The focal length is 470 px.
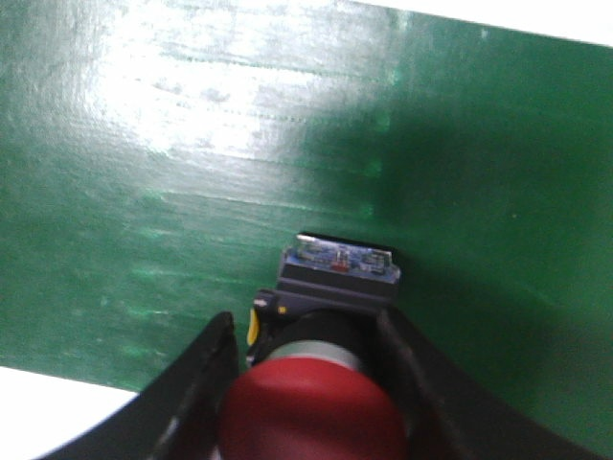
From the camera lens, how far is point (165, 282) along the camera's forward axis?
167 mm

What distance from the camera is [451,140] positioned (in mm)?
155

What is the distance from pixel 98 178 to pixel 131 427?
0.372 ft

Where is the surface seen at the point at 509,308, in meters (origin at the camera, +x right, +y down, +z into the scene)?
(0.071, 0.031, 0.163)

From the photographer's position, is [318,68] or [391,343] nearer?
[391,343]

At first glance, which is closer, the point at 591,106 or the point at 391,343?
the point at 391,343

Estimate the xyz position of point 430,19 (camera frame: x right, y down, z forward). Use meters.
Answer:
(0.040, -0.063, 0.150)

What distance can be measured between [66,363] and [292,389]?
0.421 feet

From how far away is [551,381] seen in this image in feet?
0.546

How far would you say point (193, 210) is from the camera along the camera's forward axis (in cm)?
16.3

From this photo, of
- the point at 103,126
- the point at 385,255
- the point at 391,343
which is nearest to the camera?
the point at 391,343

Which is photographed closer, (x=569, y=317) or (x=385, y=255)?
(x=385, y=255)

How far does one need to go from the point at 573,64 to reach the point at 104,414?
203 mm

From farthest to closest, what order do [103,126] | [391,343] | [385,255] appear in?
[103,126], [385,255], [391,343]

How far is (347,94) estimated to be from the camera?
0.155 m

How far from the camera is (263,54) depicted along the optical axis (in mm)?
154

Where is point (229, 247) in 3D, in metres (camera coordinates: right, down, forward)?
(-0.026, 0.010, 0.164)

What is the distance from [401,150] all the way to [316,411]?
0.325 ft

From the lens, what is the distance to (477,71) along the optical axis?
0.152 metres

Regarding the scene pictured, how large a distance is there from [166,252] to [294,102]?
0.068m

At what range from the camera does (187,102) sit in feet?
0.516

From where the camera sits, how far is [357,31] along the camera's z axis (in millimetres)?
151

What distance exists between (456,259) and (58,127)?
142 mm
